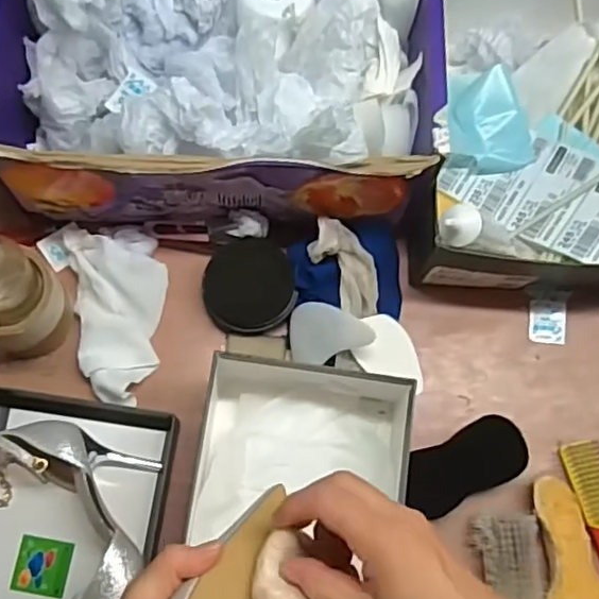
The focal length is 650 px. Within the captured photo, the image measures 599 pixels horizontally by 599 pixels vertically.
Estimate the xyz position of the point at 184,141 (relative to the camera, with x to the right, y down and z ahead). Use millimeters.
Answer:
(-102, -133, 580)

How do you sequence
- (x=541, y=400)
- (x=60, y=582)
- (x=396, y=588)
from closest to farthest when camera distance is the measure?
(x=396, y=588)
(x=60, y=582)
(x=541, y=400)

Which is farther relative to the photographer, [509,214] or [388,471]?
[509,214]

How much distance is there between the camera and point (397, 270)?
679 millimetres

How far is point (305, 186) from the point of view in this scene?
1.999 feet

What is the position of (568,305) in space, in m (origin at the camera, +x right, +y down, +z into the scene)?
(0.268, 0.010, 0.674)

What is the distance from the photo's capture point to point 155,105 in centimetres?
57.0

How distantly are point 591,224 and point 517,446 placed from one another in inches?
8.96

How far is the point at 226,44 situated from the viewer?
2.176ft

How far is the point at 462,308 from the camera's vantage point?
68.2cm

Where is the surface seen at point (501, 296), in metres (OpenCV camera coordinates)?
(0.203, 0.002, 0.681)

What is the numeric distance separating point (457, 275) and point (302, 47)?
0.254m

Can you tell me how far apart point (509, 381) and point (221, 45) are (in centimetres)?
43.6

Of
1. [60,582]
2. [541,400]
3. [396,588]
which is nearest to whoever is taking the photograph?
[396,588]

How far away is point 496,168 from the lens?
70.3 cm

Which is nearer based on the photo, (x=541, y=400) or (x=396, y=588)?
(x=396, y=588)

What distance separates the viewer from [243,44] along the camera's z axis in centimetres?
60.3

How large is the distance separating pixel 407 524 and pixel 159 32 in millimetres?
516

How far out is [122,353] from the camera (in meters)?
0.622

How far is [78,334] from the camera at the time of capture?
0.627 metres

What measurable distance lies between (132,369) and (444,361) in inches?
12.16

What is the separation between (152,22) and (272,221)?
215 millimetres

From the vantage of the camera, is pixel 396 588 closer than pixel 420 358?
Yes
